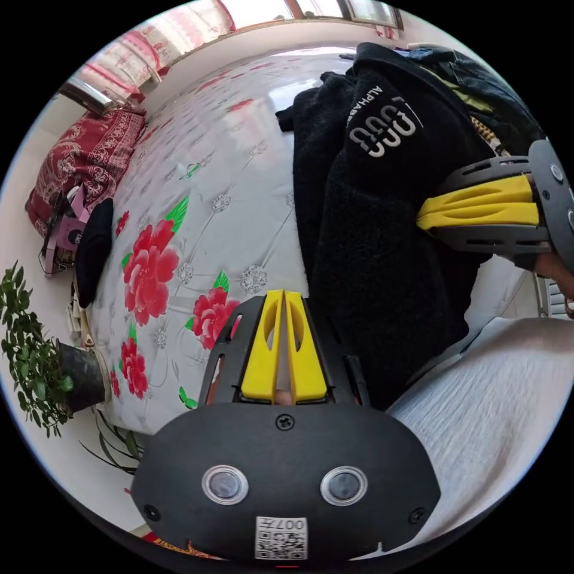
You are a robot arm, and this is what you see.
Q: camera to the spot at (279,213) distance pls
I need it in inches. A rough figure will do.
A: 8 in.
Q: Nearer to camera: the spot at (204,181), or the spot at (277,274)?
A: The spot at (277,274).
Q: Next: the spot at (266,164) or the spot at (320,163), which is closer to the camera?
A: The spot at (320,163).
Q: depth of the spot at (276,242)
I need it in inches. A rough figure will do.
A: 8 in.
